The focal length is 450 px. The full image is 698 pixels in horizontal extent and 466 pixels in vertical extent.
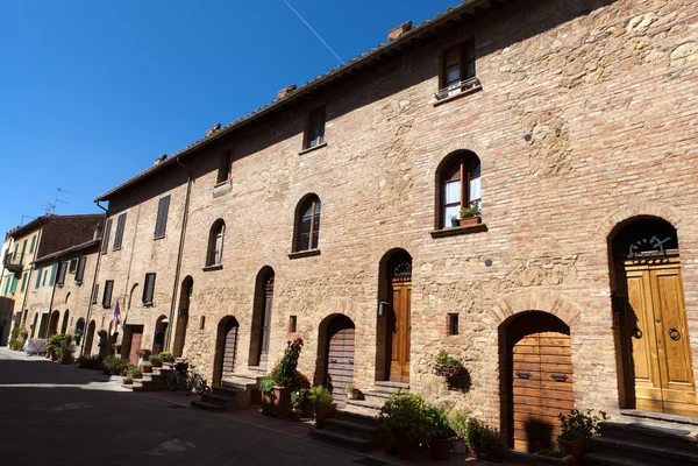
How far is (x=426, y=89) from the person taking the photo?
32.9ft

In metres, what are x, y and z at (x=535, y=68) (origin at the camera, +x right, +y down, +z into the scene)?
(3.45, -3.04, 8.30)

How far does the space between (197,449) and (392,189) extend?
629cm

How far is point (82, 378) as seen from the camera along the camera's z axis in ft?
55.3

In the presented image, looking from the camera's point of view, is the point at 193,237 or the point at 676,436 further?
the point at 193,237

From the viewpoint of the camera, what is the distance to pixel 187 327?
1541 centimetres

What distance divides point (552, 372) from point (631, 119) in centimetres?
418

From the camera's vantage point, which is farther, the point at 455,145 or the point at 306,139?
the point at 306,139

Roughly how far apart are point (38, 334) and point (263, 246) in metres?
24.8

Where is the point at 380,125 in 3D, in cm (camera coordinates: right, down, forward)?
(76, -257, 1073)

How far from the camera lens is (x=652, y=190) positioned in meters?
6.57

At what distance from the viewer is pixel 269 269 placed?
13023 millimetres

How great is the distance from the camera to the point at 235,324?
13.9m

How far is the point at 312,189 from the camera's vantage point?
1198 centimetres

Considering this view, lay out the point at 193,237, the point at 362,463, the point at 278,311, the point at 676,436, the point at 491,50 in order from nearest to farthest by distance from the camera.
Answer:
1. the point at 676,436
2. the point at 362,463
3. the point at 491,50
4. the point at 278,311
5. the point at 193,237

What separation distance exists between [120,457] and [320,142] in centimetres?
866

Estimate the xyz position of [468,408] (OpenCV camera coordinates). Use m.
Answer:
(2.06, 3.02, 7.75)

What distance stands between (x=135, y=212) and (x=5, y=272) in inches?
1070

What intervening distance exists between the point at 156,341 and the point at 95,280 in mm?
8272

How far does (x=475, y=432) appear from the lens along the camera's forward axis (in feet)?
23.7

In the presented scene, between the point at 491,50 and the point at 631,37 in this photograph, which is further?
the point at 491,50

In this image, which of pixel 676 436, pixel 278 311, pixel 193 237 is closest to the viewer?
pixel 676 436

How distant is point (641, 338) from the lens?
260 inches
